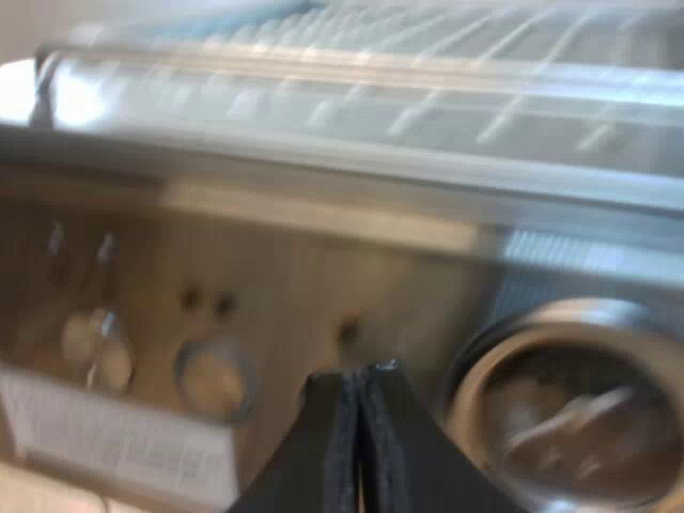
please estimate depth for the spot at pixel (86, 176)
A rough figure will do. 13 cm
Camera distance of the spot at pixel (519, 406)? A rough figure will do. 12 cm
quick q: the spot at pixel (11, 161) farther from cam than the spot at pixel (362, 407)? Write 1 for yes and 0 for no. 1
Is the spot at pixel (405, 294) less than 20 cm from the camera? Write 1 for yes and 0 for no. 1
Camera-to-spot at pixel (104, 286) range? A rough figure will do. 14 cm
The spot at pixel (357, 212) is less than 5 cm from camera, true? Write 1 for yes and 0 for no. 0
